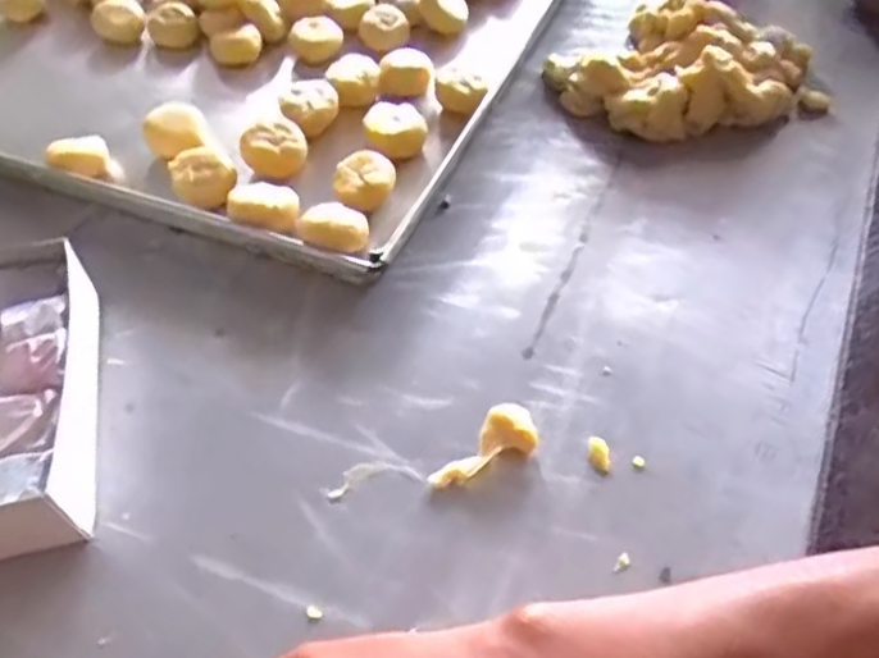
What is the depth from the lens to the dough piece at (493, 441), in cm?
37.4
